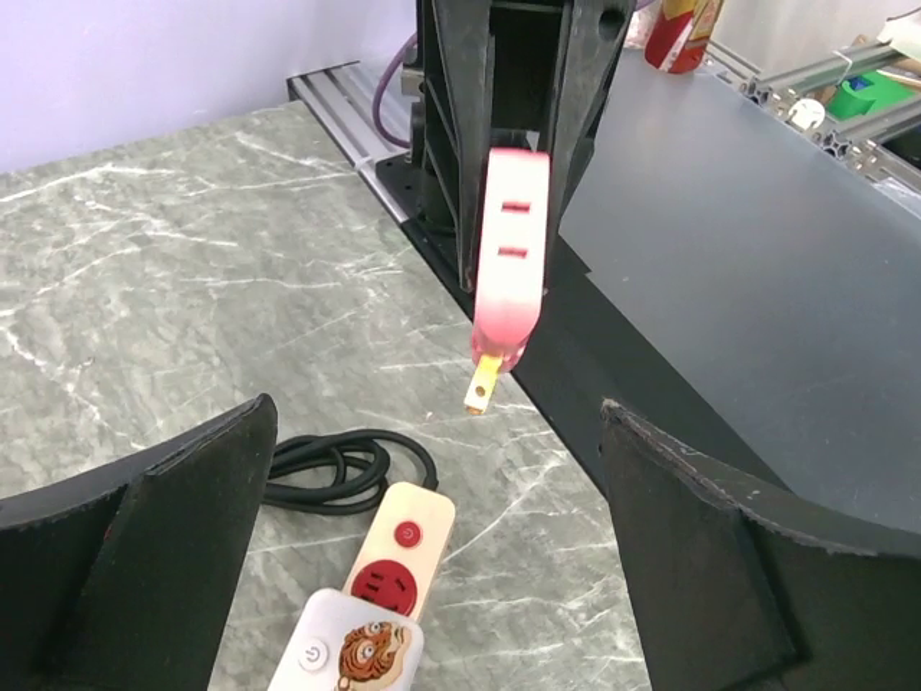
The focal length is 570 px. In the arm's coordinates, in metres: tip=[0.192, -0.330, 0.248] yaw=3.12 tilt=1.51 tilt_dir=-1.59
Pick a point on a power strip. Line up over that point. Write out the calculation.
Power strip: at (392, 559)
Where the gripper would land: (431, 606)
Error right in the image ≈ -0.023 m
Error up in the image ≈ 0.019 m
Image right, in the arm's axes = (cos(yaw), sin(yaw)) = (cos(3.12), sin(3.12)) = (-1.000, 0.022)
Image up, in the arm's axes = (-sin(yaw), cos(yaw)) = (-0.022, -1.000)
Move = error right × image right + error up × image up = -0.023 × (-1.000, 0.022) + 0.019 × (-0.022, -1.000) = (0.023, -0.020) m
Target = tip + move = (0.192, -0.330) + (0.023, -0.020) = (0.215, -0.350) m
Length of the move = √(0.023² + (-0.020)²) = 0.030 m
Already lined up (within 0.02 m)? 0.030 ≥ 0.02, so no
